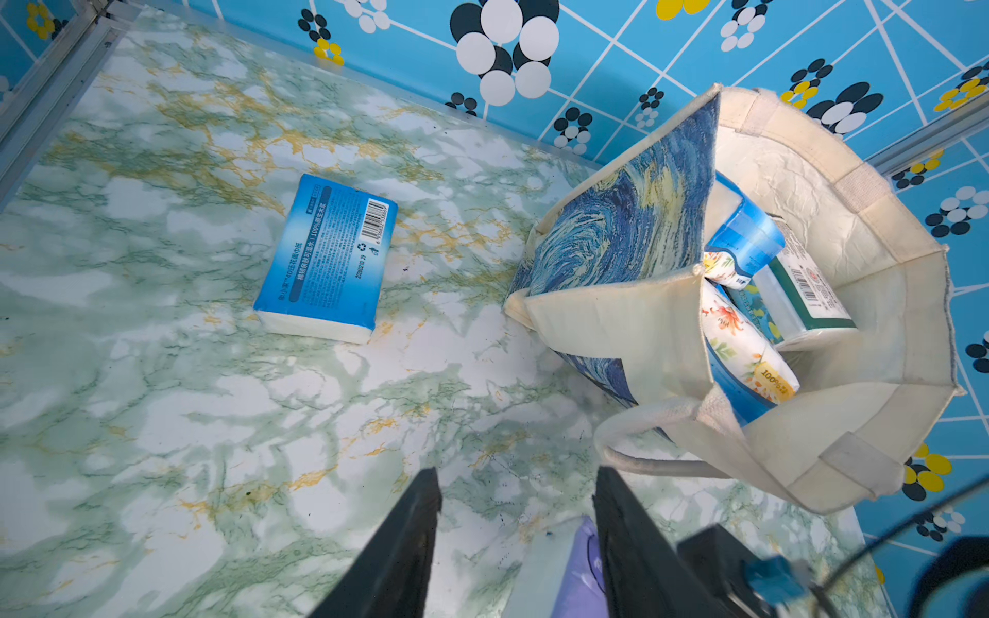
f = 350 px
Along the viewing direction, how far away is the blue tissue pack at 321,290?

Approximately 302 mm

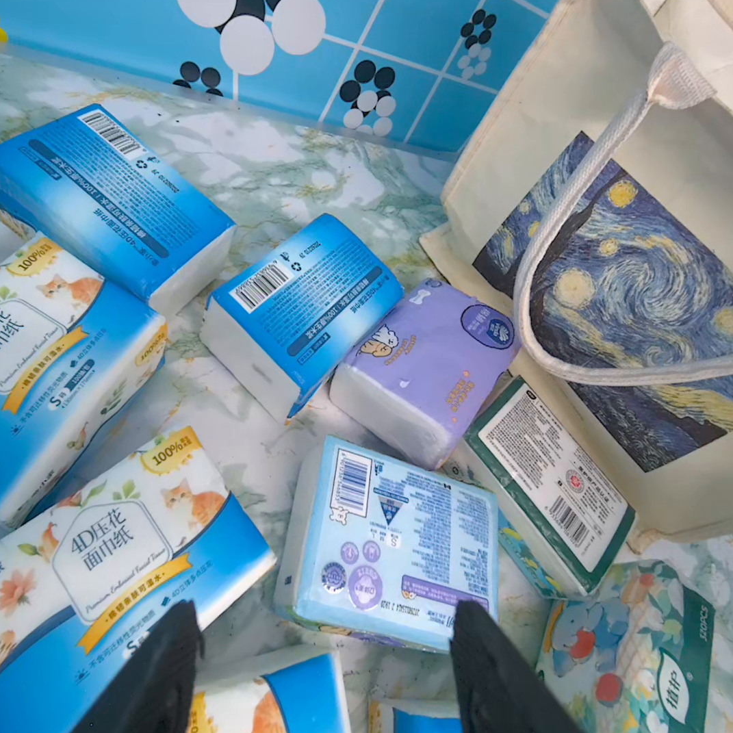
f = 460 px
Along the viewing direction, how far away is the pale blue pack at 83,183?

Approximately 298 mm

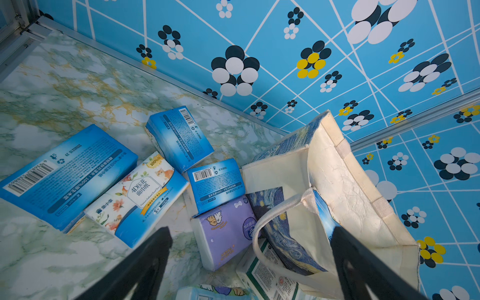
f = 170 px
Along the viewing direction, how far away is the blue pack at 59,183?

Approximately 236 mm

